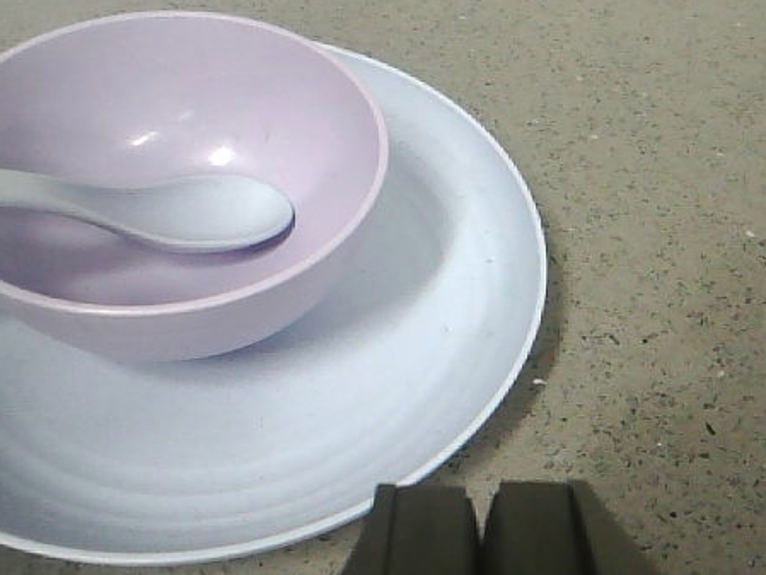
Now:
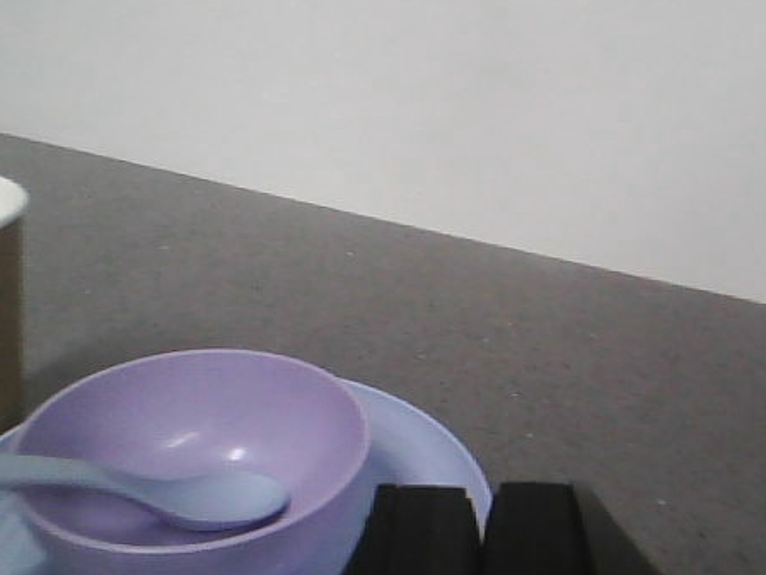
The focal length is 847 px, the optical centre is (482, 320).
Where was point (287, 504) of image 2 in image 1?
[292, 224]
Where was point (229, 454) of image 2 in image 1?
[215, 153]
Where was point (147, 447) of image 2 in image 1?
[105, 144]
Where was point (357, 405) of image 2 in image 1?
[371, 108]
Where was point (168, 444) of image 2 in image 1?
[132, 140]
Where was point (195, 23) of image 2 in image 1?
out of view
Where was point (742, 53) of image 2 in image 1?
out of view
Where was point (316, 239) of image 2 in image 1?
out of view
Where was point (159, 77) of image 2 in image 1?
out of view
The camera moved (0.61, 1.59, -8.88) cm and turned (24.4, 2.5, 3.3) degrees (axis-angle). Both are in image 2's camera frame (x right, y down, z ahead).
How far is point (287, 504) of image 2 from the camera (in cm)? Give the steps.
In image 1: (292, 224)
Lens distortion: small
Without the rotation = (292, 224) rotated by (-24.4, -2.5, -3.3) degrees = (248, 608)
Parallax in y = 608 - 504 = 104 px
Pixels from centre = 608 - 320 = 288 px
Depth = (focal length * move down - pixels from centre * move ahead) / parallax = (847 * 1.59 - 288 * (-8.88)) / 104 = (1346.73 - (-2557.44)) / 104 = 3904.17 / 104 = 37.5 cm
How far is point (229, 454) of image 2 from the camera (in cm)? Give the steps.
In image 1: (215, 153)
Lens distortion: small
Without the rotation = (215, 153) rotated by (-24.4, -2.5, -3.3) degrees = (171, 537)
Parallax in y = 537 - 454 = 83 px
Pixels from centre = 537 - 320 = 217 px
Depth = (focal length * move down - pixels from centre * move ahead) / parallax = (847 * 1.59 - 217 * (-8.88)) / 83 = (1346.73 - (-1926.96)) / 83 = 3273.69 / 83 = 39.4 cm
